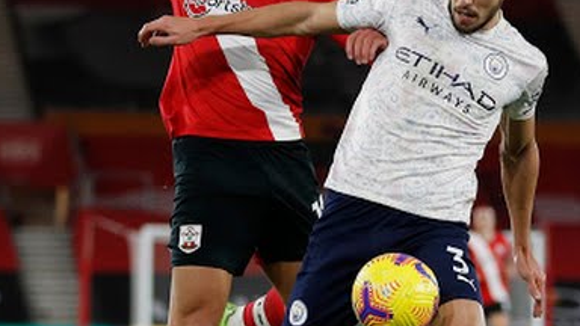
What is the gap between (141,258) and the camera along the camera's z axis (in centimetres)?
2745

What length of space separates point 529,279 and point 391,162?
0.81 metres

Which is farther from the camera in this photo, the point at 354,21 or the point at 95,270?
the point at 95,270

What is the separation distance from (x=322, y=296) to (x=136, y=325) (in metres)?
20.5

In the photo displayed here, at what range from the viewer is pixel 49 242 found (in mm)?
31528

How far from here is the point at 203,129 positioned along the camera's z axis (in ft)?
25.3

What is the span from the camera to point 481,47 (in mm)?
7077

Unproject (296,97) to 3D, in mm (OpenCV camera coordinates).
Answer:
(28, -268, 7866)

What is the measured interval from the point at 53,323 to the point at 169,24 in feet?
77.9

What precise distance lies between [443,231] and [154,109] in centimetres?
2739

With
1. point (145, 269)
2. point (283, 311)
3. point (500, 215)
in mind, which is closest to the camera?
point (283, 311)

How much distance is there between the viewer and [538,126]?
3384 centimetres

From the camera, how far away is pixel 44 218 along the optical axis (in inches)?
1300

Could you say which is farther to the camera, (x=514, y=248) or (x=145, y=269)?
(x=145, y=269)

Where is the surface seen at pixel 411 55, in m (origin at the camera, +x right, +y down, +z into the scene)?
(0.45, -0.40, 7.07)

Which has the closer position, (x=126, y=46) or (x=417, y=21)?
(x=417, y=21)

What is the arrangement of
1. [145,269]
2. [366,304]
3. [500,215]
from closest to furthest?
[366,304], [145,269], [500,215]

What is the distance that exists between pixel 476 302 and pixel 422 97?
0.78 m

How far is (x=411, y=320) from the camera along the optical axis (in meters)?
6.88

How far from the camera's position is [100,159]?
32.9 meters

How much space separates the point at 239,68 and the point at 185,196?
0.56m

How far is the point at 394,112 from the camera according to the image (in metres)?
7.10

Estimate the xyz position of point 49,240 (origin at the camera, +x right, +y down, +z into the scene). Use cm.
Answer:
(-393, 127, 3154)
